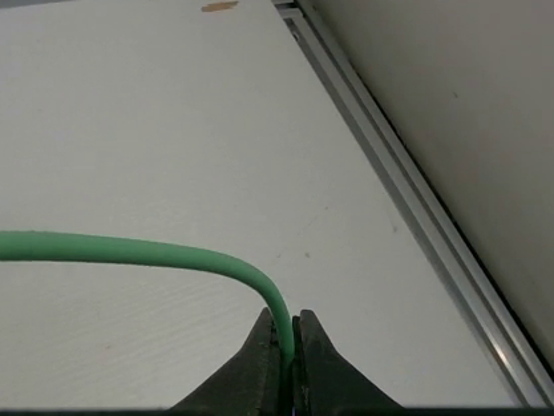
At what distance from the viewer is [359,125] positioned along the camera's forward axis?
0.39m

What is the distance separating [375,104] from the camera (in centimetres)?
42.5

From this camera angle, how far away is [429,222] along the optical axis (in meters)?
0.35

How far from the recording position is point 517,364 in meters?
0.31

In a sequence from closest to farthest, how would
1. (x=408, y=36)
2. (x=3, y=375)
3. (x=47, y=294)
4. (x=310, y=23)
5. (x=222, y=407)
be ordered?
(x=222, y=407), (x=3, y=375), (x=47, y=294), (x=408, y=36), (x=310, y=23)

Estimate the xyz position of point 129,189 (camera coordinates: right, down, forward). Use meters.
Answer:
(-0.088, -0.011, 0.316)

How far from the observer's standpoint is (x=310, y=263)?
312mm

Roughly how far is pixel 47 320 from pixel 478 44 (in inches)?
12.20

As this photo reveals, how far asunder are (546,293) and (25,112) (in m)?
0.36

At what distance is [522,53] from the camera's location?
316mm

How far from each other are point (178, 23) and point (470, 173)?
0.799 feet

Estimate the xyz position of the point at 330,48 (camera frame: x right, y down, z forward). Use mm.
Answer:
(44, -131, 439)

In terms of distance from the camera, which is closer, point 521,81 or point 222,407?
point 222,407

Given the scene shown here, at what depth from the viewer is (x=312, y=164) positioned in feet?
1.16

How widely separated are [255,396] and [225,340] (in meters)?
0.20

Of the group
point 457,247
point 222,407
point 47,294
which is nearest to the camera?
point 222,407

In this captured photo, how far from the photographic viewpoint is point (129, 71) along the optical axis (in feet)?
1.20

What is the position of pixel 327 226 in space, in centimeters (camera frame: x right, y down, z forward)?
(3.2, 1.2, 32.9)

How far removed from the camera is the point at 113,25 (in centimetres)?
38.6

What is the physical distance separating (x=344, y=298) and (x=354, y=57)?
25.0 cm

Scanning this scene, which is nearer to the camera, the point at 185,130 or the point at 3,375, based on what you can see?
the point at 3,375

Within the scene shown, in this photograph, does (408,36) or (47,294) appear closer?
(47,294)

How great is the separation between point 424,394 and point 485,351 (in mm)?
53
